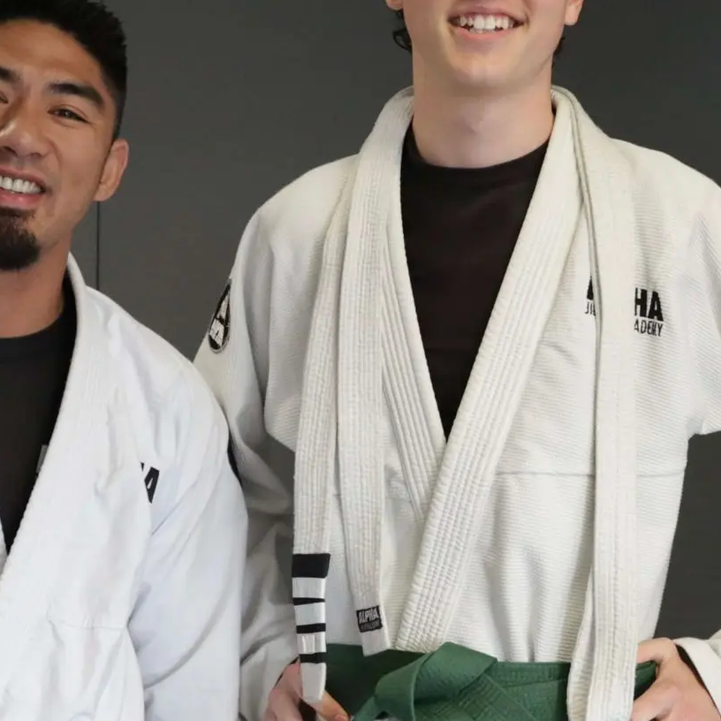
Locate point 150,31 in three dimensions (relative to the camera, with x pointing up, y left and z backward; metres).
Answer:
(0.46, 0.29, -2.66)

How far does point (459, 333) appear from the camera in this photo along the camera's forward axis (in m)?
1.92

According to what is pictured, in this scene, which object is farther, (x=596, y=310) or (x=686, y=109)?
(x=686, y=109)

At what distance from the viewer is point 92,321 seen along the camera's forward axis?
189 cm

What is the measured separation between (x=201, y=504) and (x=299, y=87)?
0.82 metres

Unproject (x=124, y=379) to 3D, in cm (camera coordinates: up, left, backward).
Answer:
(-2, 23, -189)

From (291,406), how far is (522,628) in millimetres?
359

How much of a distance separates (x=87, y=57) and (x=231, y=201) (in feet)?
2.33

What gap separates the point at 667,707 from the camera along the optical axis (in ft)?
5.93

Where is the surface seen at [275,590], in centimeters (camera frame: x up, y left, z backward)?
(-25, 9, -206)

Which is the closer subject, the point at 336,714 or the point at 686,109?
the point at 336,714

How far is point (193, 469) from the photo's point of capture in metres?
1.91

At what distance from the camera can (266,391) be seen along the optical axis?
2.04 meters

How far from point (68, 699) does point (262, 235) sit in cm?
56

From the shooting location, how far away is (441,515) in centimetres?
183

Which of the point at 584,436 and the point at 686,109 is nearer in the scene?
the point at 584,436

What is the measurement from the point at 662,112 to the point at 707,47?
0.32 ft

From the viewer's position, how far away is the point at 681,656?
1.85 meters

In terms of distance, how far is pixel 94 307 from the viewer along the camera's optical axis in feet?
6.27

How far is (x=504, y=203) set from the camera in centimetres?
196

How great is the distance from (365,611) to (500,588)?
5.4 inches
